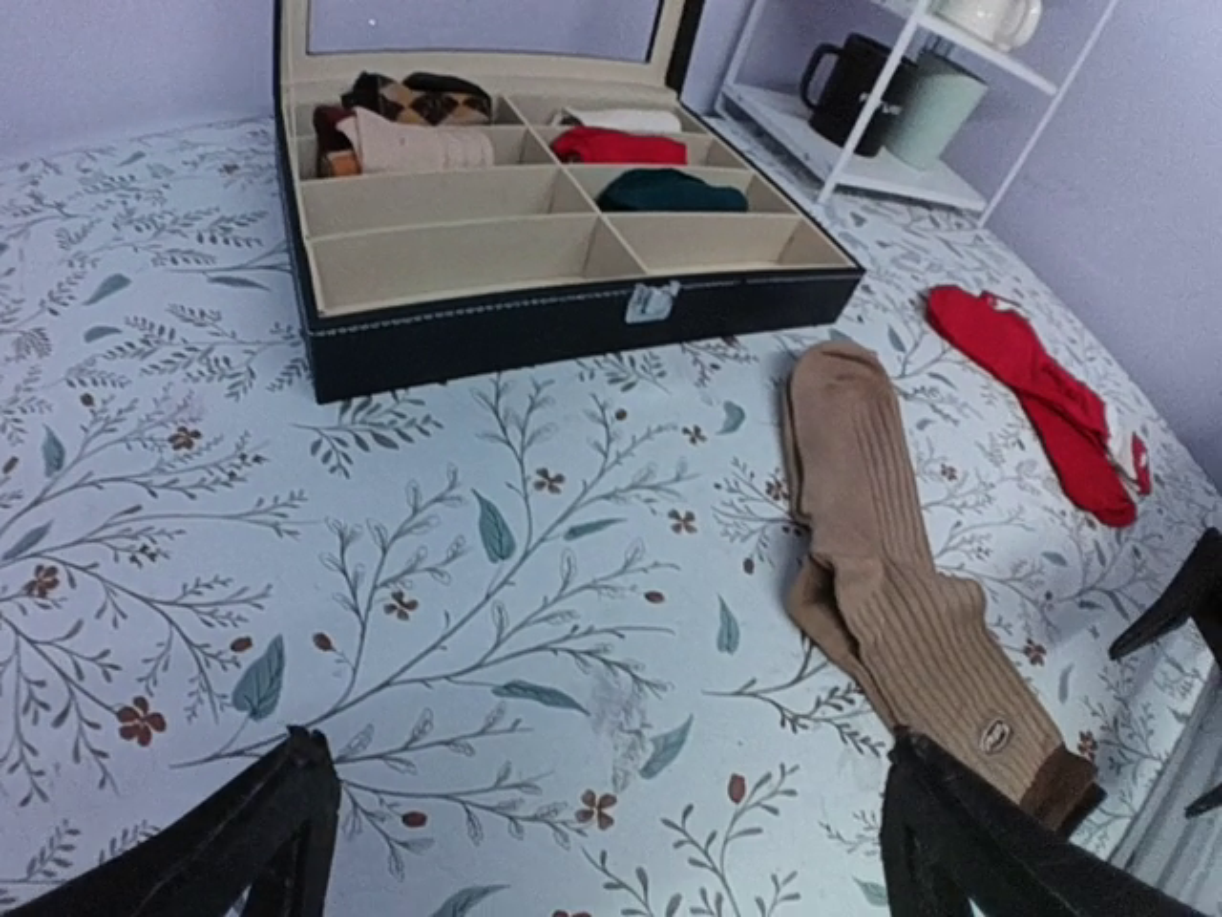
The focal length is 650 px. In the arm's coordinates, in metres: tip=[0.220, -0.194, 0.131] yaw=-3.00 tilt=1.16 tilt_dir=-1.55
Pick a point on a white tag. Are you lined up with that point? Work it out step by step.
White tag: pixel (652, 304)
Spot straight below the gripper: (504, 844)
Gap right in the picture ≈ 0.047 m
Gap up in the picture ≈ 0.243 m
Picture right, in the arm's axes = (cos(yaw), sin(yaw)) = (cos(-3.00), sin(-3.00)) = (-0.990, -0.141)
Picture up, in the arm's axes = (-sin(yaw), cos(yaw)) = (0.141, -0.990)
Move = gap right × picture right + gap up × picture up = 0.047 × (-0.990, -0.141) + 0.243 × (0.141, -0.990) = (-0.012, -0.247) m
Target = tip + move = (0.220, -0.194) + (-0.012, -0.247) = (0.208, -0.441) m
Length of the move = √((-0.012)² + (-0.247)²) = 0.247 m
Lined up (within 0.02 m)? 0.247 ≥ 0.02, so no
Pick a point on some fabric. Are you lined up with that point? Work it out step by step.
Fabric: pixel (898, 621)
Spot straight below the gripper: (504, 844)
Gap right in the picture ≈ 0.169 m
Gap up in the picture ≈ 0.094 m
Picture right, in the arm's axes = (cos(yaw), sin(yaw)) = (cos(-3.00), sin(-3.00)) = (-0.990, -0.141)
Picture up, in the arm's axes = (-sin(yaw), cos(yaw)) = (0.141, -0.990)
Move = gap right × picture right + gap up × picture up = 0.169 × (-0.990, -0.141) + 0.094 × (0.141, -0.990) = (-0.154, -0.117) m
Target = tip + move = (0.220, -0.194) + (-0.154, -0.117) = (0.066, -0.311) m
Length of the move = √((-0.154)² + (-0.117)²) = 0.193 m
Lined up (within 0.02 m)? 0.193 ≥ 0.02, so no
